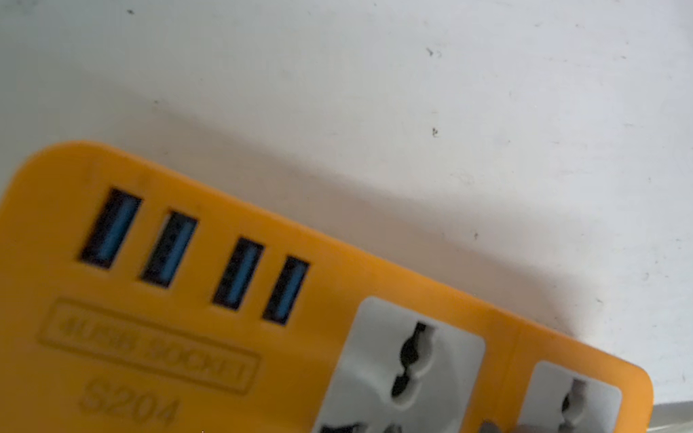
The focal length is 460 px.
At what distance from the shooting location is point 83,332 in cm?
8.7

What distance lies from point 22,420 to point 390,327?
0.061 meters

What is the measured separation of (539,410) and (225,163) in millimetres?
97

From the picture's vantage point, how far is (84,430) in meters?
0.088

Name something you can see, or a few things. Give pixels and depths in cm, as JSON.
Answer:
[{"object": "orange power strip", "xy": [138, 351], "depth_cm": 8.9}]

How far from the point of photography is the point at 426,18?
0.134 meters

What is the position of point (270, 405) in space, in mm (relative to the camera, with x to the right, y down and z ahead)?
(-13, 34, 95)

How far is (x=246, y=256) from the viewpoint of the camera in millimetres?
93

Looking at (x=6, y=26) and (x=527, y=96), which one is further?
(x=527, y=96)

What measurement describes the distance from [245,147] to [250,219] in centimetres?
3.6

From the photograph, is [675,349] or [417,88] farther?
[675,349]

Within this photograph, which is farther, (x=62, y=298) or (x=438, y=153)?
(x=438, y=153)

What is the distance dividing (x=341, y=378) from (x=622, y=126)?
0.133m

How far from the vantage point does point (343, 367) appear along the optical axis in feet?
0.322

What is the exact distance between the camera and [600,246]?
0.498ft

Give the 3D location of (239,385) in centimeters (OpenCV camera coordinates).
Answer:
(-1.9, 2.9, 9.4)

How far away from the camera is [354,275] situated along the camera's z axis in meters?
0.097

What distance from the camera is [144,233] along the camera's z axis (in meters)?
0.089
